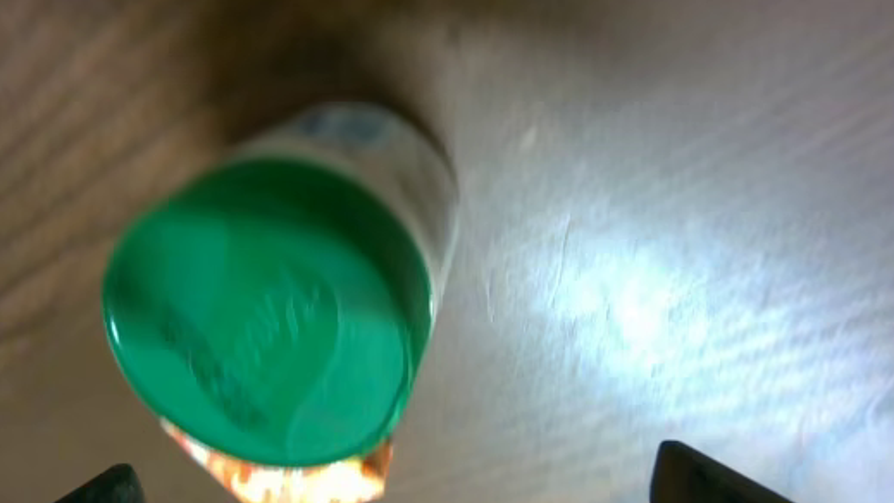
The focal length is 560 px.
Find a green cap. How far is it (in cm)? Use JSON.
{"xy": [269, 290], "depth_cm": 10.2}
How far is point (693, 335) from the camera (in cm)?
17.9
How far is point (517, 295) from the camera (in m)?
0.186
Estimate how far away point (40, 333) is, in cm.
24.3
